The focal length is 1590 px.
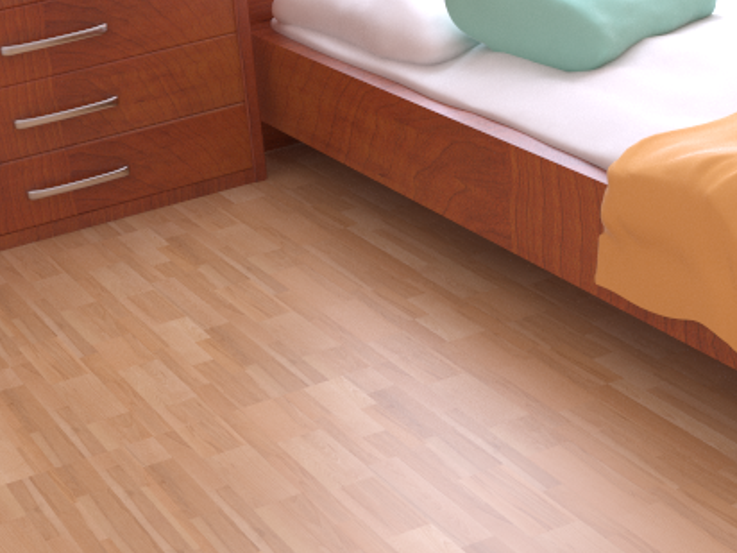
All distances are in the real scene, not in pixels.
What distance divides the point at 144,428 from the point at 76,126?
93cm

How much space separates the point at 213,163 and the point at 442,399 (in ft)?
3.52

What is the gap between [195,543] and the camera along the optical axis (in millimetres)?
2047

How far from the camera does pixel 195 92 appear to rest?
3.18 meters

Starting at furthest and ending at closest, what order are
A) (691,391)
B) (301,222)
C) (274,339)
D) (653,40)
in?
1. (301,222)
2. (653,40)
3. (274,339)
4. (691,391)

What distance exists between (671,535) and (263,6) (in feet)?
5.75

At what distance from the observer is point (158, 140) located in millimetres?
3176

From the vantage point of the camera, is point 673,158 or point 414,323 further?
point 414,323

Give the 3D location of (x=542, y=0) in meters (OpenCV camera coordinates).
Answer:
(0.29, -0.46, 2.75)

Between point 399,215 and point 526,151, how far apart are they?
0.60m

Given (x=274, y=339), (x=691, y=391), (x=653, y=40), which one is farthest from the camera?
(x=653, y=40)

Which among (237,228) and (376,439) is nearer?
(376,439)

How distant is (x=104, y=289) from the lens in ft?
9.37

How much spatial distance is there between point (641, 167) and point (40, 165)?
4.27 ft

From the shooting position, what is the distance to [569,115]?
253 centimetres

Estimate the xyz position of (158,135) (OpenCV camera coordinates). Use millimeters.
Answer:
(-420, -283, 3171)

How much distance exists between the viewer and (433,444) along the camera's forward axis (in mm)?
2238

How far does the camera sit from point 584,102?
101 inches

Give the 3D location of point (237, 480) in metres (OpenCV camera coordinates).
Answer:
(-0.18, 0.28, 2.19)

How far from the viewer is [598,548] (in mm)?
1968

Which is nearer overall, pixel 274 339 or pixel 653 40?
pixel 274 339

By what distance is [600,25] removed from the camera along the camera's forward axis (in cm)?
270

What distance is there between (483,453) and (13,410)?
75 centimetres
